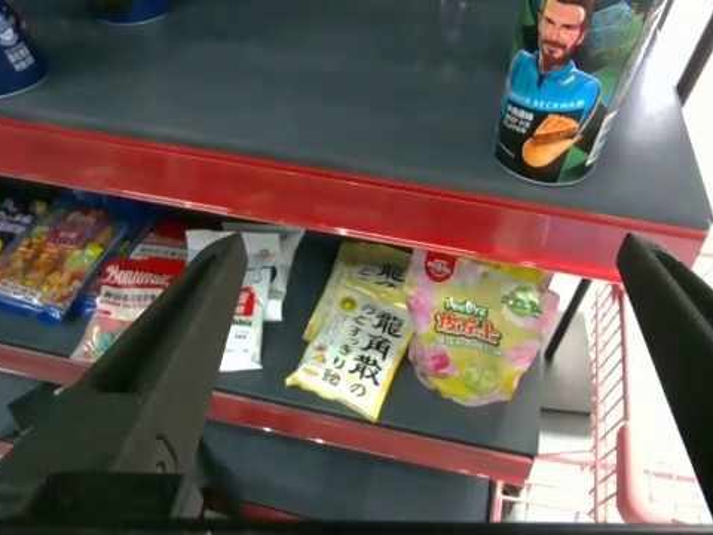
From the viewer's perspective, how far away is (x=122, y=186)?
356 millimetres

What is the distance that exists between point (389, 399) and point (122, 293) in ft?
1.372

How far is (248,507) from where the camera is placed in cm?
98.9

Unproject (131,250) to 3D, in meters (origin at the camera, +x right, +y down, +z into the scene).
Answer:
(-0.360, -0.027, 0.821)

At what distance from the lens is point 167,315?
0.312 ft

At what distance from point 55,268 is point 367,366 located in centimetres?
50.6

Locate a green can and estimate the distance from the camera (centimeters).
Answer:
(571, 89), 24.5 centimeters

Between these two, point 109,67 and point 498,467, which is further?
point 498,467

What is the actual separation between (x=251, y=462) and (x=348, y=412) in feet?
1.576

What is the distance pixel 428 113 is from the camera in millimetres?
351

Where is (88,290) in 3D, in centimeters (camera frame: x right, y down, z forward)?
(-40.5, 3.5, 77.8)

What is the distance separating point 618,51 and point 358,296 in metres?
0.541

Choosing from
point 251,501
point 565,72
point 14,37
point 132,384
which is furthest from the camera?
point 251,501

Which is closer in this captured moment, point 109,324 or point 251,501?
point 109,324

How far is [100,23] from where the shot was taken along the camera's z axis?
47.1cm

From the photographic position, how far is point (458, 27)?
446 millimetres

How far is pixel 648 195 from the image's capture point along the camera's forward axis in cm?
28.7

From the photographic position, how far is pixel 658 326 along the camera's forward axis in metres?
0.101
